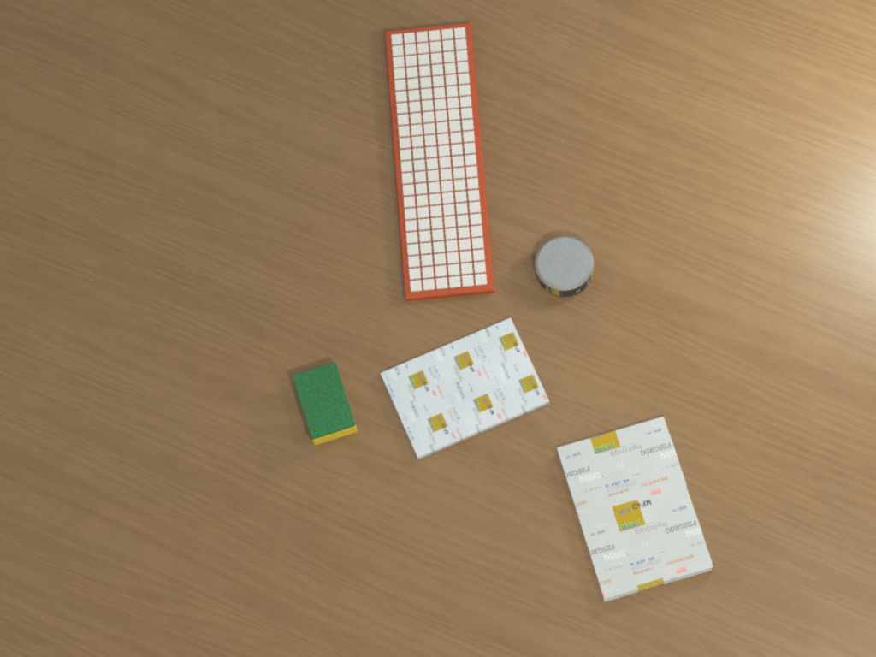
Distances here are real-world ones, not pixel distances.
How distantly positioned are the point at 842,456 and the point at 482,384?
1.708 ft

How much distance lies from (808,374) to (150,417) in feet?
3.114

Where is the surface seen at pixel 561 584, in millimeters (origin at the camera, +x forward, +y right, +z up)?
(4152, 173, -359)

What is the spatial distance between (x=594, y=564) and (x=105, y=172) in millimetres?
954

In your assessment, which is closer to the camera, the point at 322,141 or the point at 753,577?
the point at 753,577

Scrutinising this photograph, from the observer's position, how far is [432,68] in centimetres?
442.8

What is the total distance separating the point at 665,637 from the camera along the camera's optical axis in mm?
4114

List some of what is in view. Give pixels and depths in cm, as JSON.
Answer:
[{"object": "can", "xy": [565, 266], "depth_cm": 428.1}]

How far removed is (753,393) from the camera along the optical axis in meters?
4.228

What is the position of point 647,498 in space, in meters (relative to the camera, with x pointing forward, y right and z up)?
(4.171, 0.294, -0.239)

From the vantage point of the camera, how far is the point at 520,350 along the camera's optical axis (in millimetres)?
4269

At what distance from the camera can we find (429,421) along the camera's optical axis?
424.2 cm

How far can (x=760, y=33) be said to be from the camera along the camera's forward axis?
4.424 meters

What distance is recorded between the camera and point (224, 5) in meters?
4.511

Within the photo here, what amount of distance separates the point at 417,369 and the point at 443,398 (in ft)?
0.195

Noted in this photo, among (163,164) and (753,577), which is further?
(163,164)

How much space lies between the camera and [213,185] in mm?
4407
